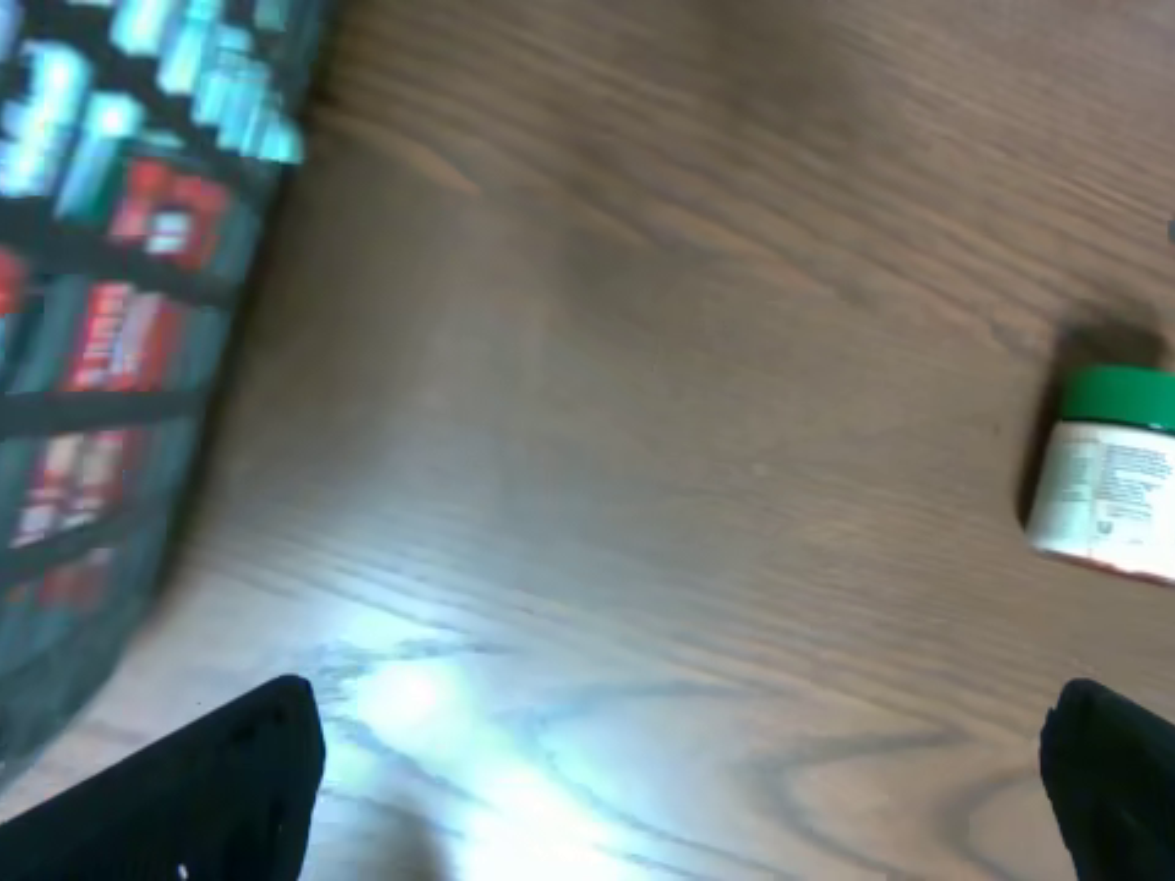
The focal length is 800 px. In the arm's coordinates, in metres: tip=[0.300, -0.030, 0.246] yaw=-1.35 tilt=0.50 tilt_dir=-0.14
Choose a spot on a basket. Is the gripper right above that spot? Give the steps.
Basket: at (57, 319)
Spot straight below the gripper: (562, 522)
Offset right in the image ≈ -0.113 m
Offset up in the image ≈ 0.058 m
Image right, in the arm's axes = (cos(yaw), sin(yaw)) = (cos(-1.35), sin(-1.35)) = (0.219, -0.976)
Image up, in the arm's axes = (-sin(yaw), cos(yaw)) = (0.976, 0.219)
Move = offset right × image right + offset up × image up = -0.113 × (0.219, -0.976) + 0.058 × (0.976, 0.219) = (0.032, 0.123) m
Target = tip + move = (0.300, -0.030) + (0.032, 0.123) = (0.332, 0.093) m
Length of the move = √(0.032² + 0.123²) = 0.127 m
Lined up (within 0.02 m)? 0.127 ≥ 0.02, so no
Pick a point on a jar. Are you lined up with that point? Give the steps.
Jar: at (1129, 473)
Spot straight below the gripper: (562, 522)
Offset right in the image ≈ 0.224 m
Offset up in the image ≈ 0.025 m
Image right, in the arm's axes = (cos(yaw), sin(yaw)) = (cos(-1.35), sin(-1.35)) = (0.219, -0.976)
Image up, in the arm's axes = (-sin(yaw), cos(yaw)) = (0.976, 0.219)
Move = offset right × image right + offset up × image up = 0.224 × (0.219, -0.976) + 0.025 × (0.976, 0.219) = (0.073, -0.213) m
Target = tip + move = (0.300, -0.030) + (0.073, -0.213) = (0.373, -0.243) m
Length of the move = √(0.073² + (-0.213)²) = 0.225 m
Lined up (within 0.02 m)? 0.225 ≥ 0.02, so no
